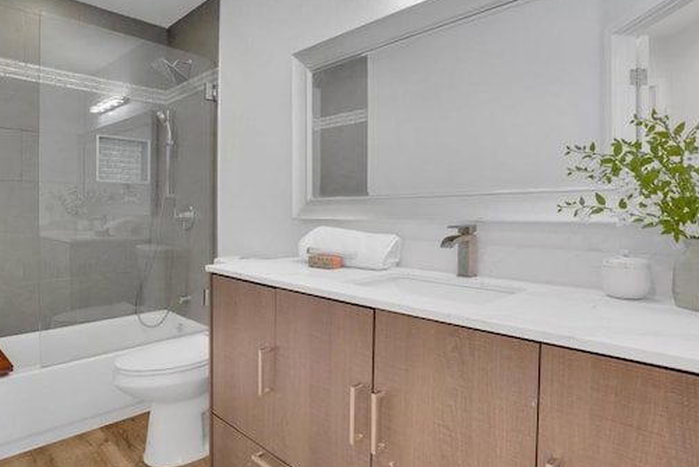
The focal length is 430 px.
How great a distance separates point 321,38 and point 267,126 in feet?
1.70

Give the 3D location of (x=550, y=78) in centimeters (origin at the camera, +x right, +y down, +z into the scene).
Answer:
(58, -45, 126)

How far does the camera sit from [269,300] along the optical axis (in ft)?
4.41

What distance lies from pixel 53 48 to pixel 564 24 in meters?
2.28

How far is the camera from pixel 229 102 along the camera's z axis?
2367mm

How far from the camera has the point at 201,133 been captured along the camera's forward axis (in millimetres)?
2513

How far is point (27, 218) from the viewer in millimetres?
2372

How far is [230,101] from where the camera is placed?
2356mm

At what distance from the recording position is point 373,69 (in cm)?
168

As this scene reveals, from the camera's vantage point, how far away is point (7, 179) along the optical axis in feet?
7.55

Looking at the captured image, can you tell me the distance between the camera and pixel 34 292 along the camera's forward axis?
2.41 metres

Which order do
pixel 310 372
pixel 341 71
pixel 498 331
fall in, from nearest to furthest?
1. pixel 498 331
2. pixel 310 372
3. pixel 341 71

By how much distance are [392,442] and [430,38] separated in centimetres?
128

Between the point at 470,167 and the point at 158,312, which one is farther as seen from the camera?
the point at 158,312

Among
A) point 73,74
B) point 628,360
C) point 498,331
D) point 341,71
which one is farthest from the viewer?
point 73,74

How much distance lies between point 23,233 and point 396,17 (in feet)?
7.69

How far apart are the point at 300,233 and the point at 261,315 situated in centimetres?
68

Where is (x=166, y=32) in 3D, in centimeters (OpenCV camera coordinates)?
(-132, -144, 295)

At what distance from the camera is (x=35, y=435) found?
197cm

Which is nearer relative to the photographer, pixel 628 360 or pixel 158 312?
pixel 628 360

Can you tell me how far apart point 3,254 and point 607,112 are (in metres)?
2.89

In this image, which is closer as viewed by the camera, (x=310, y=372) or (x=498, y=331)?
(x=498, y=331)

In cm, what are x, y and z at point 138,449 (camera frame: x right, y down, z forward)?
(-98, 100, 199)
